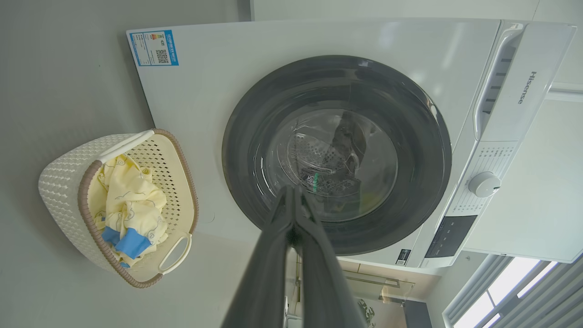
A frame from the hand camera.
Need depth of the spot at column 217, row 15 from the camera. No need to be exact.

81 cm

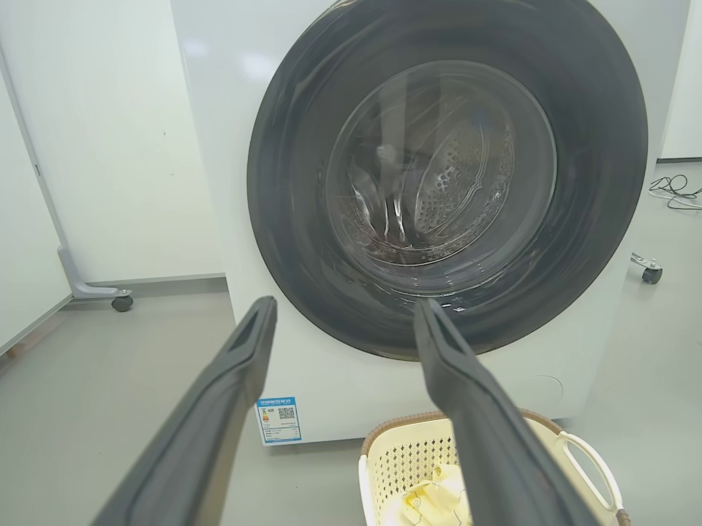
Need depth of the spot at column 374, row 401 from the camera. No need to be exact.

60 cm

